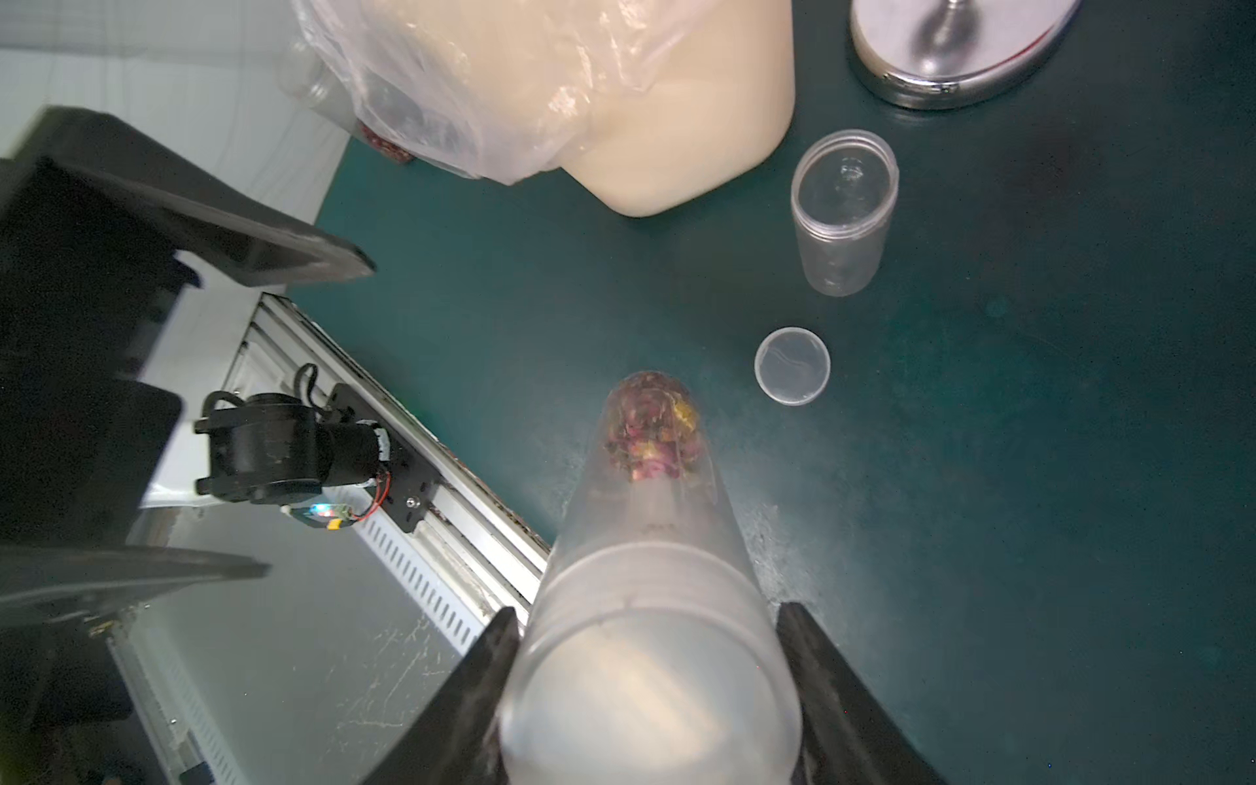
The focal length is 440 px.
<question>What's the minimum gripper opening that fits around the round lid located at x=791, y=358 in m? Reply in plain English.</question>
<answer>Roughly 0.055 m.</answer>
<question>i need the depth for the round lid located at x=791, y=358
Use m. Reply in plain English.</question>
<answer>The round lid located at x=791, y=358 sits about 0.344 m away.</answer>
